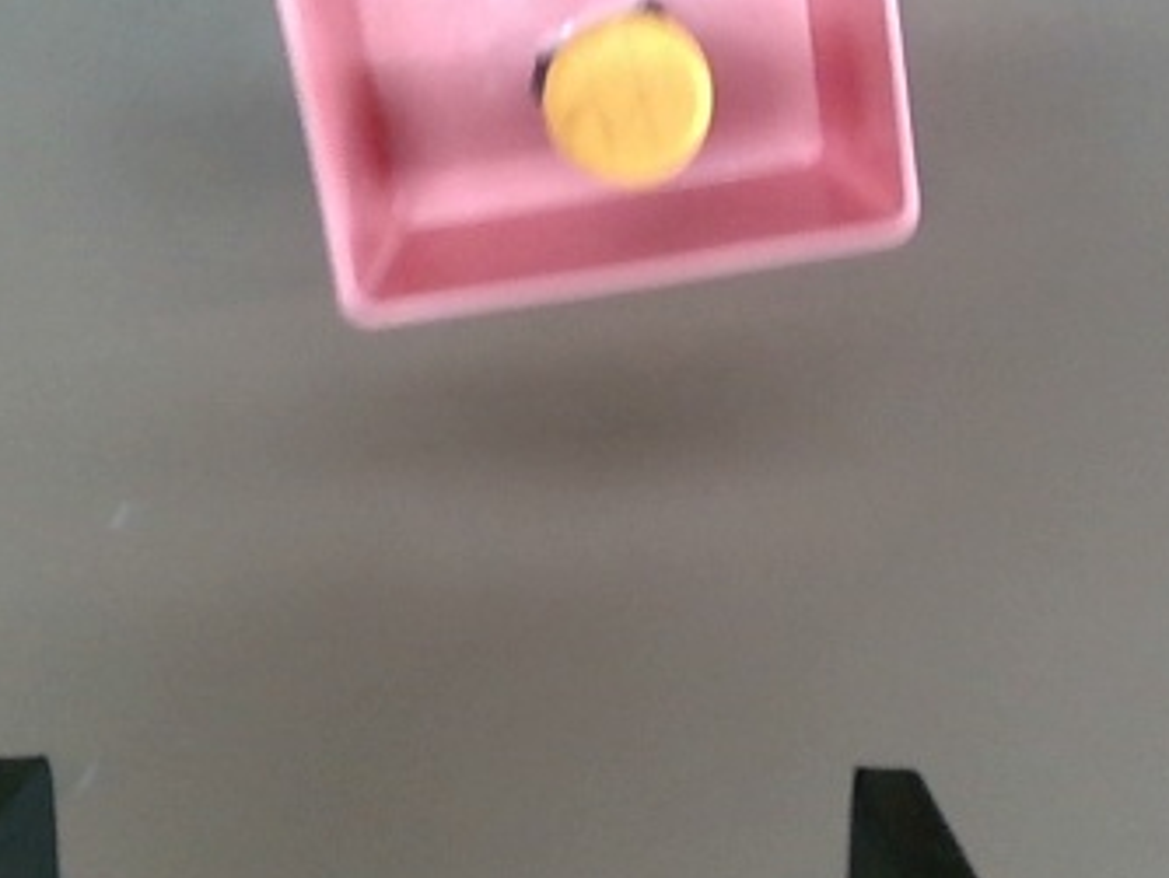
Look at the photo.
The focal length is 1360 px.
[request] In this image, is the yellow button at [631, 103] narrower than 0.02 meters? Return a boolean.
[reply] false
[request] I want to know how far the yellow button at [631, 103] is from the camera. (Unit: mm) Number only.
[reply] 313
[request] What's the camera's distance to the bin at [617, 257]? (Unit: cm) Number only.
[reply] 34.8
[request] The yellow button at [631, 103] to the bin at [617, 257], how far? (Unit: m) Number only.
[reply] 0.049
